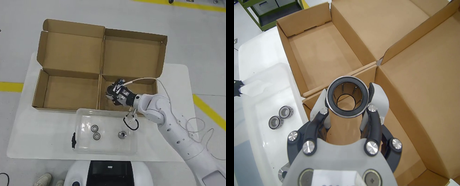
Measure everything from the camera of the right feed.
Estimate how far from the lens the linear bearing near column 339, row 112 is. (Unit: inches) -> 3.6
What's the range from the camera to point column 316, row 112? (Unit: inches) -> 3.6
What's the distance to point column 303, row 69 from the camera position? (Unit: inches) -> 11.4
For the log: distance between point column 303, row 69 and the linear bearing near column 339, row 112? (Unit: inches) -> 10.0
